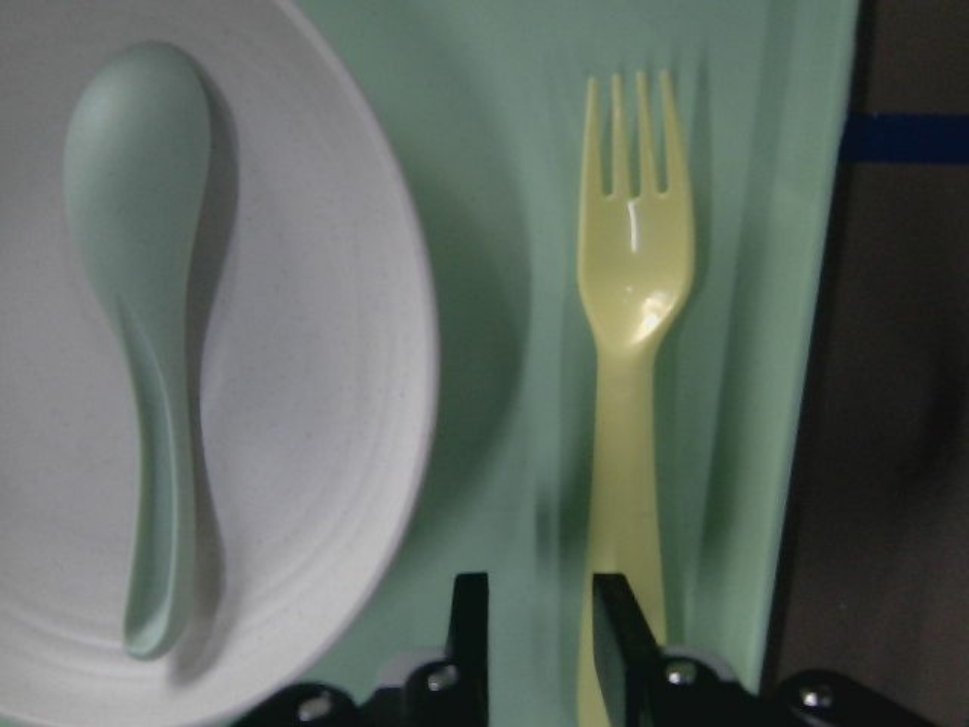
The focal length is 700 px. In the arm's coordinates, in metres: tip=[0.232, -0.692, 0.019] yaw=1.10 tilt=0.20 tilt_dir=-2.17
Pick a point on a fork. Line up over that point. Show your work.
Fork: at (633, 230)
Spot straight below the gripper: (548, 592)
Gap right in the picture ≈ 0.021 m
Gap up in the picture ≈ 0.087 m
Picture right, in the arm's axes = (cos(yaw), sin(yaw)) = (cos(1.10), sin(1.10)) = (0.454, 0.891)
Picture up, in the arm's axes = (-sin(yaw), cos(yaw)) = (-0.891, 0.454)
Move = gap right × picture right + gap up × picture up = 0.021 × (0.454, 0.891) + 0.087 × (-0.891, 0.454) = (-0.068, 0.058) m
Target = tip + move = (0.232, -0.692) + (-0.068, 0.058) = (0.164, -0.634) m
Distance to move = √((-0.068)² + 0.058²) = 0.089 m
Already lined up (within 0.02 m)? 0.089 ≥ 0.02, so no
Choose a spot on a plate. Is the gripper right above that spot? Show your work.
Plate: at (314, 324)
Spot straight below the gripper: (548, 592)
Gap right in the picture ≈ -0.056 m
Gap up in the picture ≈ 0.068 m
Picture right, in the arm's axes = (cos(yaw), sin(yaw)) = (cos(1.10), sin(1.10)) = (0.454, 0.891)
Picture up, in the arm's axes = (-sin(yaw), cos(yaw)) = (-0.891, 0.454)
Move = gap right × picture right + gap up × picture up = -0.056 × (0.454, 0.891) + 0.068 × (-0.891, 0.454) = (-0.086, -0.019) m
Target = tip + move = (0.232, -0.692) + (-0.086, -0.019) = (0.146, -0.711) m
Distance to move = √((-0.086)² + (-0.019)²) = 0.088 m
Lined up (within 0.02 m)? 0.088 ≥ 0.02, so no
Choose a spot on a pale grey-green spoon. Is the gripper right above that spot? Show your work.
Pale grey-green spoon: at (137, 155)
Spot straight below the gripper: (548, 592)
Gap right in the picture ≈ -0.094 m
Gap up in the picture ≈ 0.109 m
Picture right, in the arm's axes = (cos(yaw), sin(yaw)) = (cos(1.10), sin(1.10)) = (0.454, 0.891)
Picture up, in the arm's axes = (-sin(yaw), cos(yaw)) = (-0.891, 0.454)
Move = gap right × picture right + gap up × picture up = -0.094 × (0.454, 0.891) + 0.109 × (-0.891, 0.454) = (-0.140, -0.034) m
Target = tip + move = (0.232, -0.692) + (-0.140, -0.034) = (0.092, -0.726) m
Distance to move = √((-0.140)² + (-0.034)²) = 0.144 m
Lined up (within 0.02 m)? 0.144 ≥ 0.02, so no
